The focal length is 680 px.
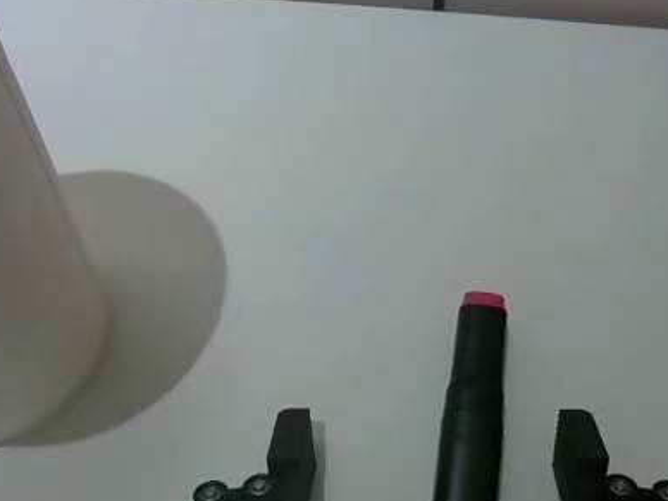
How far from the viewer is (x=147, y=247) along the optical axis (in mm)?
208

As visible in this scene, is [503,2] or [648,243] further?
[503,2]

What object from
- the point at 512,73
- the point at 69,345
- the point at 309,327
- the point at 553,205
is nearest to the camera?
the point at 69,345

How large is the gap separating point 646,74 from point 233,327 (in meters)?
0.17

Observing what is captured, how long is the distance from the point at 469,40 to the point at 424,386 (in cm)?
14.0

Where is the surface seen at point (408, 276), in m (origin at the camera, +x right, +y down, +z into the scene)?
(0.022, 0.008, 0.197)

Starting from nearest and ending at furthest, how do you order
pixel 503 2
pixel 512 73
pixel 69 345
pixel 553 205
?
pixel 69 345
pixel 553 205
pixel 512 73
pixel 503 2

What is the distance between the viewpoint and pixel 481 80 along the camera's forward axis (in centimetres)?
24.2

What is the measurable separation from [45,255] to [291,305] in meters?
0.07

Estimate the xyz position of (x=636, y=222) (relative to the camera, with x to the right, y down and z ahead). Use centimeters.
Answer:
(9.4, -0.9, 20.4)

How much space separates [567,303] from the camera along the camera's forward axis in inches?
7.45

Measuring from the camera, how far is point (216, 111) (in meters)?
0.24

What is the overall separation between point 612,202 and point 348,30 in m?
0.12

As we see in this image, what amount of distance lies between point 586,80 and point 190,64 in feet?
0.47

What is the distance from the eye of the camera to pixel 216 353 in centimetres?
18.6

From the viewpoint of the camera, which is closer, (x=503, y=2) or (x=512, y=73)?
(x=512, y=73)

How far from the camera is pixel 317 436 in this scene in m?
0.17

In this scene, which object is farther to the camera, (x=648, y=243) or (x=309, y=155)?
(x=309, y=155)

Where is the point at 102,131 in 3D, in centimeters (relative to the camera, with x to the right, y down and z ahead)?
(-7.7, -3.9, 23.5)

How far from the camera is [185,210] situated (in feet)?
0.70

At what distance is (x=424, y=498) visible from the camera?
0.16 metres

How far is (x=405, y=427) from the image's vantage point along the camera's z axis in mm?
171

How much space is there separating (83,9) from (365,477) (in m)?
0.21
